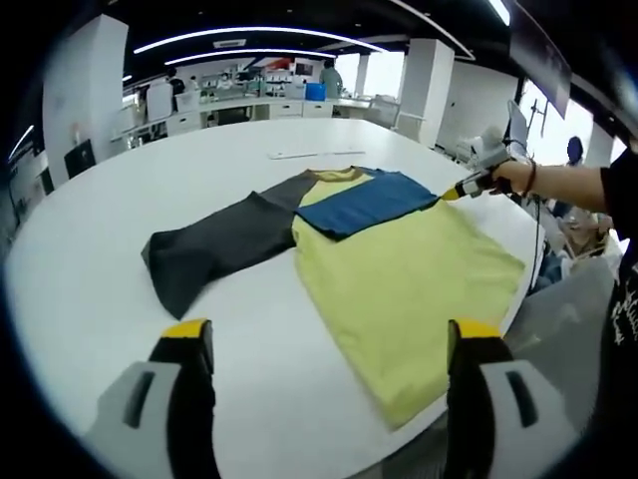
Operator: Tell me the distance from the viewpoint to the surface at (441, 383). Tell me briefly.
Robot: Estimated at 14.2 centimeters.
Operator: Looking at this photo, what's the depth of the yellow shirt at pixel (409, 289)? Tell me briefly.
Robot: Depth: 23.1 centimeters.
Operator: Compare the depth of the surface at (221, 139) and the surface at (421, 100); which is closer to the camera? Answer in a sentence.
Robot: I'd say the surface at (221, 139).
